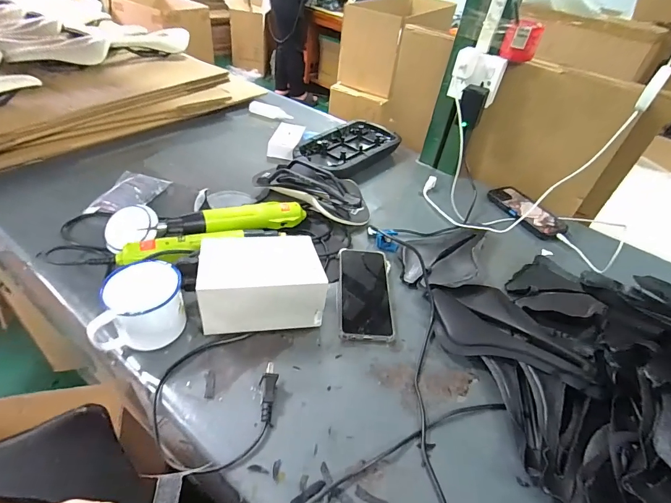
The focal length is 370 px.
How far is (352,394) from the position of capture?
45.8 cm

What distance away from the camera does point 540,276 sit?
24.81 inches

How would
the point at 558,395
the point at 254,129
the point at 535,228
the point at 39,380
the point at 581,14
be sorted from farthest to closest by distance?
the point at 581,14, the point at 39,380, the point at 254,129, the point at 535,228, the point at 558,395

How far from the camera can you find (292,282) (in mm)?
474

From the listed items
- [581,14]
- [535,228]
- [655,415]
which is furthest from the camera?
[581,14]

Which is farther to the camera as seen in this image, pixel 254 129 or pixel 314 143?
pixel 254 129

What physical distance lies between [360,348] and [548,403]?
23.5 centimetres

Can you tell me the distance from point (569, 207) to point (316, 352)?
70.2cm

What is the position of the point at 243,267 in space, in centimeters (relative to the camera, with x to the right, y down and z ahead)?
(-11.8, 2.0, 47.7)

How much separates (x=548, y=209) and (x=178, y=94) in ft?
3.126

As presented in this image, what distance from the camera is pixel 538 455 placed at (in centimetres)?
41.2

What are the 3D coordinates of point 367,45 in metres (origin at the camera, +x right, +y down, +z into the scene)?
(0.170, -1.080, 1.946)

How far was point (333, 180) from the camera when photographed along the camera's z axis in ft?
2.287

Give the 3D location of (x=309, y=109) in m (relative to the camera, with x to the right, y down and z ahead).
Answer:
(-0.077, -0.428, 1.120)

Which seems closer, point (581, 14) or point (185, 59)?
point (185, 59)

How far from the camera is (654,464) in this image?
0.348 meters

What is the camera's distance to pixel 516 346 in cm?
51.0

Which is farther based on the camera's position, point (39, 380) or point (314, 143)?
point (39, 380)

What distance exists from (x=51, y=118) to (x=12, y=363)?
0.929m

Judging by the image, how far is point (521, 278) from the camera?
64.5cm

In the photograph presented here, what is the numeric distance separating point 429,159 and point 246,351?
669mm

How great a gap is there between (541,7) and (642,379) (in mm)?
2392

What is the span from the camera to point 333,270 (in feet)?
1.987
